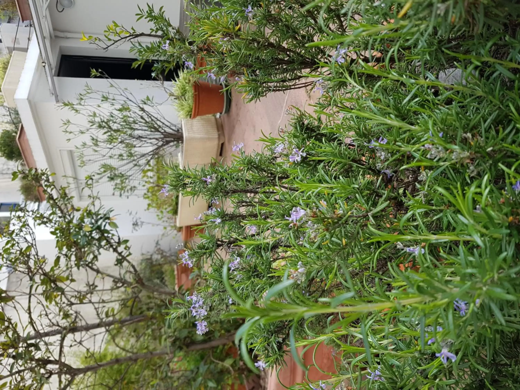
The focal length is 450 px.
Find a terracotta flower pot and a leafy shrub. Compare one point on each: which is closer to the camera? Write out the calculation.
Terracotta flower pot: at (208, 99), depth ≈ 317.5 cm
Leafy shrub: at (159, 196), depth ≈ 447.9 cm
Compare the depths: 317.5 < 447.9
Answer: terracotta flower pot
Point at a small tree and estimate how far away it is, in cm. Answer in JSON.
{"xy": [120, 133], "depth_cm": 350.3}
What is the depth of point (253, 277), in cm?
173.6
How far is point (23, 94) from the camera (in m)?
3.527
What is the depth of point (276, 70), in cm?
180.6
